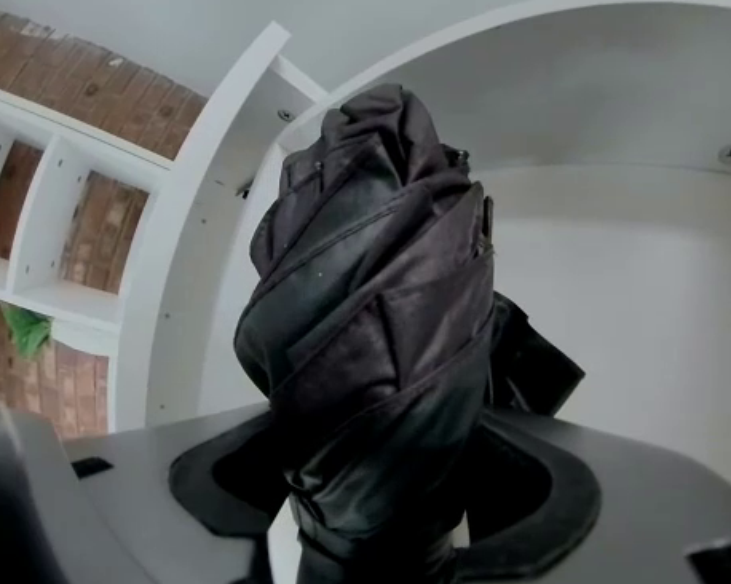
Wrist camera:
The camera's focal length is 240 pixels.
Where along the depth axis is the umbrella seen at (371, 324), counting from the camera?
2.7 in.
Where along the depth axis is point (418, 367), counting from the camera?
2.7 in.
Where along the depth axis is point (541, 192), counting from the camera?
3.8 in.
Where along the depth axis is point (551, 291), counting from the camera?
3.6 in.
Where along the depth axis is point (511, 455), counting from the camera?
2.4 in.
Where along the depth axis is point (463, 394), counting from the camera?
2.9 in.
